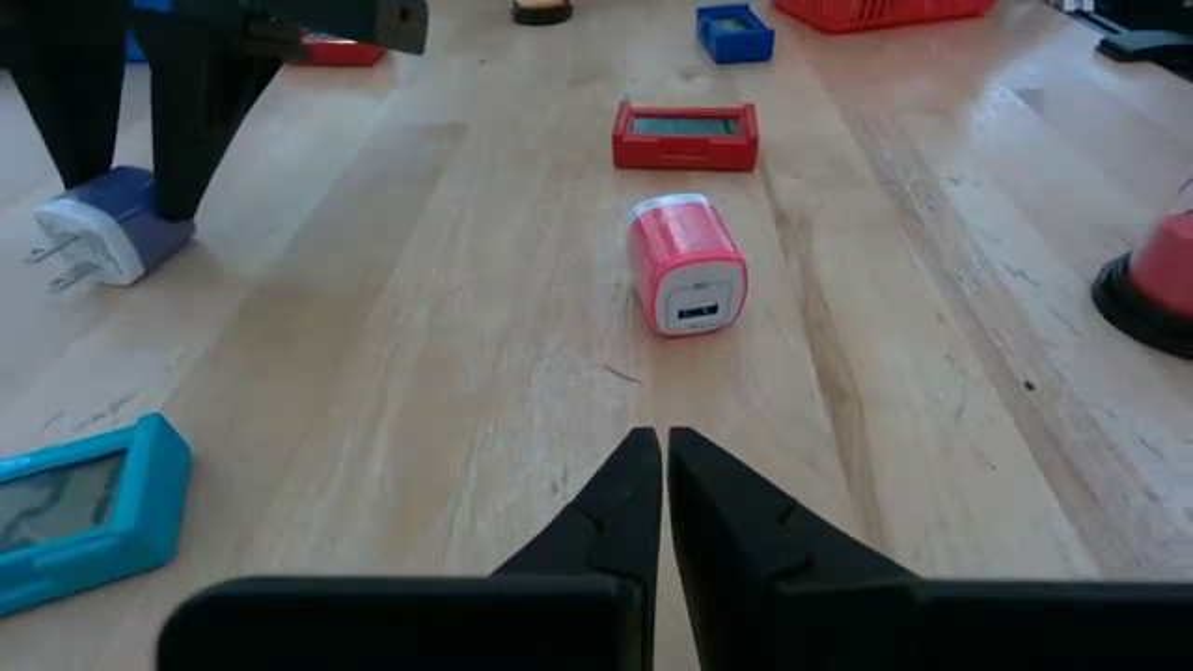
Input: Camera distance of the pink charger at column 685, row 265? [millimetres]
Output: That's 167 millimetres.
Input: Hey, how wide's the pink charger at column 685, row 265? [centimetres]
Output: About 3.0 centimetres across.
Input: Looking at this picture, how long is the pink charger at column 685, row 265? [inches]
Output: About 1.7 inches.
